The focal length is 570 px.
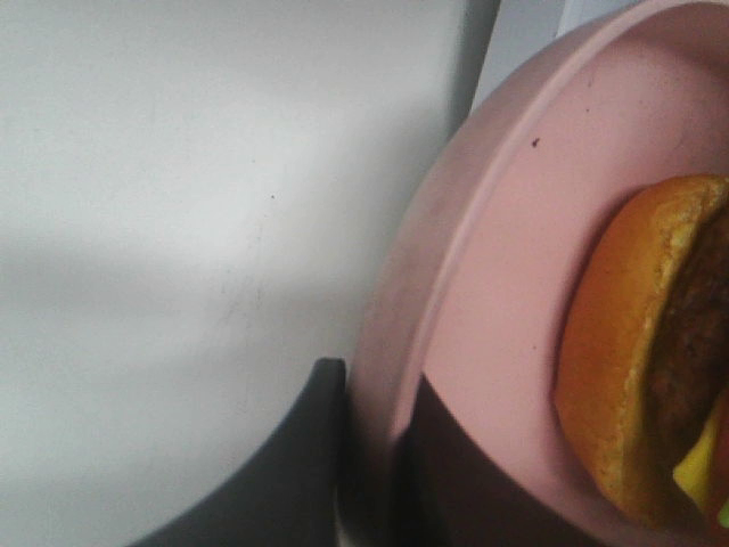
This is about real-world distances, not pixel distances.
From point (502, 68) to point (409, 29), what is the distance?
0.04 meters

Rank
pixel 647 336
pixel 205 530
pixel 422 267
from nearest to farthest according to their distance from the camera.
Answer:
pixel 205 530 < pixel 422 267 < pixel 647 336

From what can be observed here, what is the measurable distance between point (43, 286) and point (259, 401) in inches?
2.85

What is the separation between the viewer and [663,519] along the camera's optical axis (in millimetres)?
138

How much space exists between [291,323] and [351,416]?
0.10 meters

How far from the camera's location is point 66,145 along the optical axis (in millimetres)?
141

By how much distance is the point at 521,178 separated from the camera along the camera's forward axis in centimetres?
12.8

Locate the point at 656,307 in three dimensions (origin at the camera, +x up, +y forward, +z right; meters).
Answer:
(-0.012, 0.128, 0.065)

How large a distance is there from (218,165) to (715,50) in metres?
0.13

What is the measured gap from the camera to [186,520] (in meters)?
0.06

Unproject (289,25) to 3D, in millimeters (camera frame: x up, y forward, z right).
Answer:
(68, 172, -23)

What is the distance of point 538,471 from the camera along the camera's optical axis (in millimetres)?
143

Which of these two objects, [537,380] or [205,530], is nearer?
[205,530]

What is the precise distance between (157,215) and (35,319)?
0.04m

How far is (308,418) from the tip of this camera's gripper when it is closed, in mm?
34

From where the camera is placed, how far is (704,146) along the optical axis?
154 millimetres

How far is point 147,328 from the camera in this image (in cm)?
15.8

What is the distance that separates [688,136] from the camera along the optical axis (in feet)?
0.49

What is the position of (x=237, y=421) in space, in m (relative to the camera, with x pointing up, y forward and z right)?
(-0.053, 0.179, -0.040)

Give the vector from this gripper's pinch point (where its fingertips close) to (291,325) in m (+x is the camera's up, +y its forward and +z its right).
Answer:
(0.008, 0.065, -0.024)

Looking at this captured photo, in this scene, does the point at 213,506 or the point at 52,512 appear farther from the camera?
the point at 52,512

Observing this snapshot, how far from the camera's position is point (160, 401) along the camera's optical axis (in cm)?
16.4

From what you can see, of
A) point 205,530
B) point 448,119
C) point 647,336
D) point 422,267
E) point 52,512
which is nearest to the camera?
point 205,530

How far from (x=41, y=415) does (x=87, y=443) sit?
0.01m

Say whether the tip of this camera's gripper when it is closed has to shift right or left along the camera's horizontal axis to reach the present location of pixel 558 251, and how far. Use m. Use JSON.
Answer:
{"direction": "right", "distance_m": 0.047}

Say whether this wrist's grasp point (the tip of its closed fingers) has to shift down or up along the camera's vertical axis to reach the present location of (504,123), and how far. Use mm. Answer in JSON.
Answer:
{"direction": "up", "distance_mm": 51}
